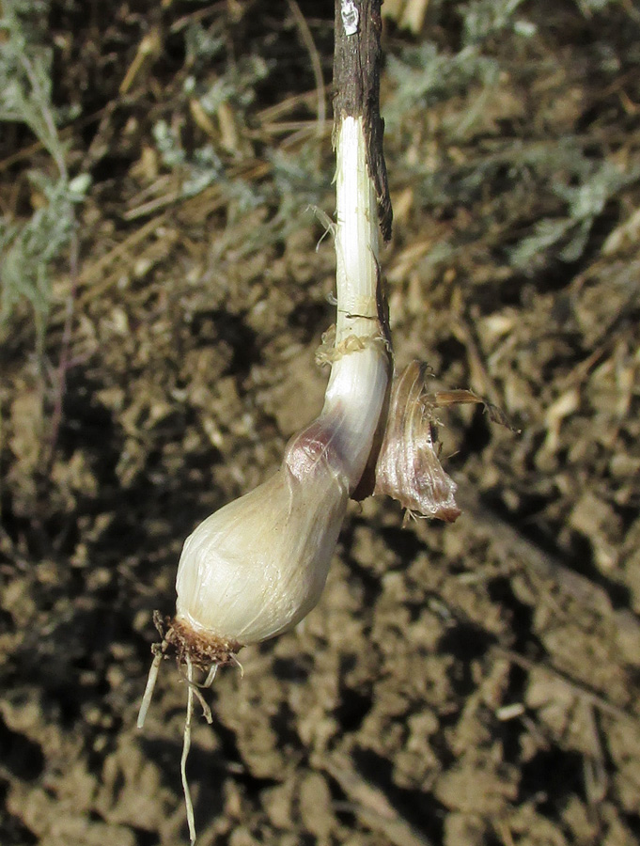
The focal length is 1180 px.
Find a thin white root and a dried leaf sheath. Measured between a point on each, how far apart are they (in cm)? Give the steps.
Thin white root: at (149, 688), depth ≈ 13.5 cm
Dried leaf sheath: at (413, 451), depth ≈ 12.9 cm
Offset in the image plane ≈ 4.0 cm
Depth offset = 13.5 - 12.9 = 0.6 cm
Straight-line distance = √(offset in the image plane² + depth offset²) = √(4.0² + 0.6²) = 4.0 cm
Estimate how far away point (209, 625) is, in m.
0.13
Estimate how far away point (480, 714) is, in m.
0.20
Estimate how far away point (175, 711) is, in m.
0.19
